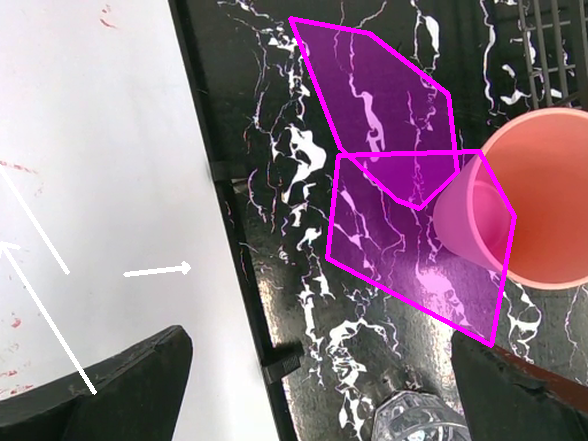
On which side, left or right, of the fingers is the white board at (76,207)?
left

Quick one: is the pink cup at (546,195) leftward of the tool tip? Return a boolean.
false

